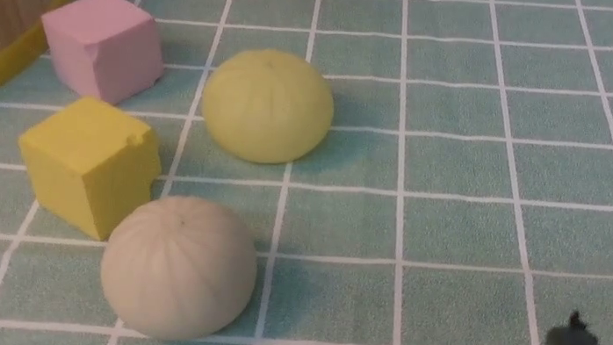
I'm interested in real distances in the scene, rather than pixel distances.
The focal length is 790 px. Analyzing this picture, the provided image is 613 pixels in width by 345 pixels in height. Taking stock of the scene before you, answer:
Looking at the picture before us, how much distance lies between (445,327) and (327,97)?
0.115 m

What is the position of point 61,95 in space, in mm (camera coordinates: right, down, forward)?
(-117, -37, 390)

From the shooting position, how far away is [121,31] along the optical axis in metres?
0.363

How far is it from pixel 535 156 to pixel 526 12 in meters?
0.121

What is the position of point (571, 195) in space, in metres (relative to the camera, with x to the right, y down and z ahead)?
(0.111, 0.010, 0.329)

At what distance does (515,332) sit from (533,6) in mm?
226

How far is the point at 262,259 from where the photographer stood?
1.010 ft

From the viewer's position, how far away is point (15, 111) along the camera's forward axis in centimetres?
38.1

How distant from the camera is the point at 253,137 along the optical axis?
331 mm

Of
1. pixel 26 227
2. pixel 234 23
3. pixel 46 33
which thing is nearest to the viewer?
pixel 26 227

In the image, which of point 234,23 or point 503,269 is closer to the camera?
point 503,269

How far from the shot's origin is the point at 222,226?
0.271m

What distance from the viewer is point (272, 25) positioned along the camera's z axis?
17.01 inches

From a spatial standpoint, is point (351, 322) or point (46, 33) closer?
point (351, 322)

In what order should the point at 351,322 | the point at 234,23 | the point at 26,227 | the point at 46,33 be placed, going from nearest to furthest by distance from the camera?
the point at 351,322
the point at 26,227
the point at 46,33
the point at 234,23

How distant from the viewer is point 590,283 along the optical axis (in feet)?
0.962

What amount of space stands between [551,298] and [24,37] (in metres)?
0.276

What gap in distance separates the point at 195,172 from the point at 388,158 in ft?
0.277

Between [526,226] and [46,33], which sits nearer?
[526,226]

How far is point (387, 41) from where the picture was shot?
1.370 ft

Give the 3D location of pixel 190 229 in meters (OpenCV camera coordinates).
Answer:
(-0.038, 0.019, 0.263)

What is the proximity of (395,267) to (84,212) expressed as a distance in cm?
12.0

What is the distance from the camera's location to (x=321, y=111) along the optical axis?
338mm
